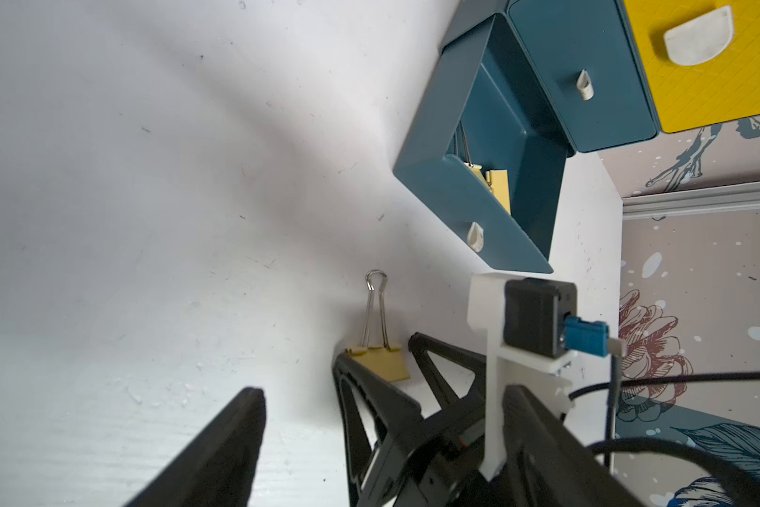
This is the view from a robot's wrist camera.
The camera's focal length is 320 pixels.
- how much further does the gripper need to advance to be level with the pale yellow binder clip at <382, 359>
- Approx. 10.9 centimetres.
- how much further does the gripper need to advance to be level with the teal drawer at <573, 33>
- Approx. 24.7 centimetres.
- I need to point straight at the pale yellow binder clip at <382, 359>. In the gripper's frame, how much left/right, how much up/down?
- 0.2 centimetres left; 11.2 centimetres down.
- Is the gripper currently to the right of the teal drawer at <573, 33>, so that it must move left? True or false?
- False.
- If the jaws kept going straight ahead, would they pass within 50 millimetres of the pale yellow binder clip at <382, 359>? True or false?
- False.
